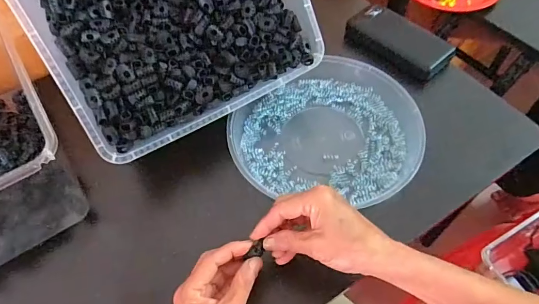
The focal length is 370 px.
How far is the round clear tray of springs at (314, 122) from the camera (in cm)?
47.2
